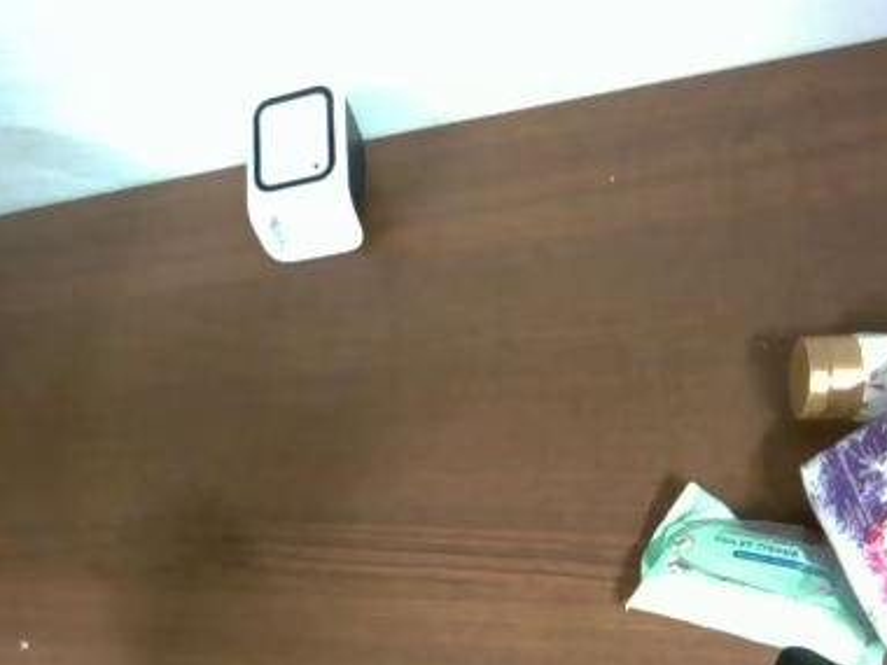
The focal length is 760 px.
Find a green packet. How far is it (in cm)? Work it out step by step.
Position in the image: (741, 577)
Opposite edges: (753, 639), (784, 527)
Size in the image = √((784 - 753)² + (639 - 527)²) = 116 px
Physical size ≈ 6.0 cm
Distance = focal length · physical size / size in the image = 760 · 6.0 / 116 = 39.3 cm
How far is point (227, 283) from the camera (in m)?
0.678
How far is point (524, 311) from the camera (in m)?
0.555
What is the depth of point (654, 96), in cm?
61.2
